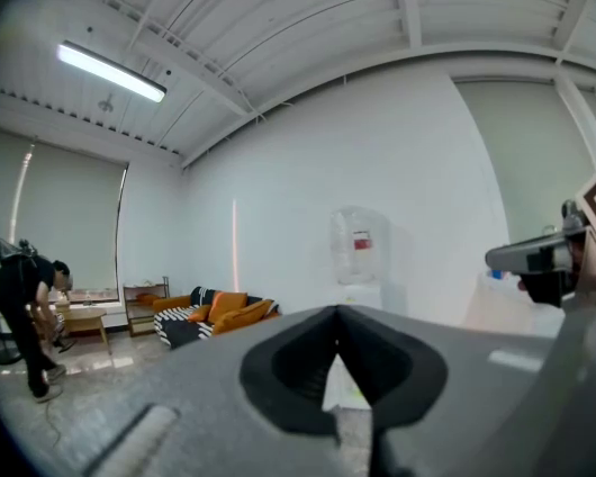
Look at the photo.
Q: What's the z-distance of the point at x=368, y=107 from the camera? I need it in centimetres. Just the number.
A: 121.4
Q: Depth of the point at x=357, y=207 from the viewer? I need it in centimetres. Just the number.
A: 124.2
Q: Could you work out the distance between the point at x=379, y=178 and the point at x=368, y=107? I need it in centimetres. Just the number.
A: 75.8
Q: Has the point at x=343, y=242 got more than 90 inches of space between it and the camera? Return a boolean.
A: False
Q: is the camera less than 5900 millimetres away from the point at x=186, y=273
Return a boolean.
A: True
